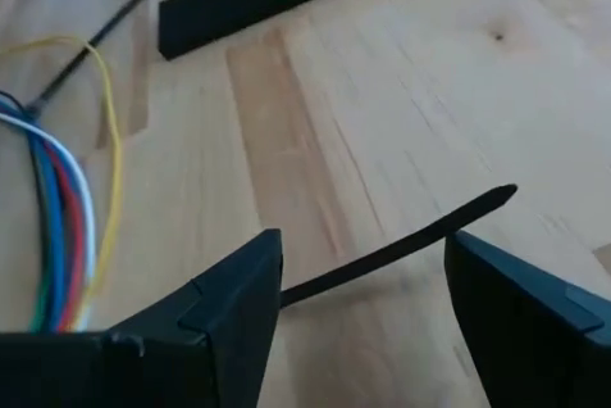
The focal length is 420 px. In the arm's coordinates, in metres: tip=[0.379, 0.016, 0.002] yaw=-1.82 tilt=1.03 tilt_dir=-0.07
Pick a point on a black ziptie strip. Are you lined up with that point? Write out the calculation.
Black ziptie strip: pixel (432, 235)
Spot straight below the gripper: (381, 276)
Offset right in the image ≈ 0.016 m
Offset up in the image ≈ 0.010 m
Image right, in the arm's axes = (cos(yaw), sin(yaw)) = (cos(-1.82), sin(-1.82)) = (-0.247, -0.969)
Image up, in the arm's axes = (-sin(yaw), cos(yaw)) = (0.969, -0.247)
Move = offset right × image right + offset up × image up = 0.016 × (-0.247, -0.969) + 0.010 × (0.969, -0.247) = (0.006, -0.018) m
Target = tip + move = (0.379, 0.016) + (0.006, -0.018) = (0.385, -0.002) m
Distance to move = √(0.006² + (-0.018)²) = 0.019 m
Lined up (within 0.02 m)? 0.019 < 0.02, so yes
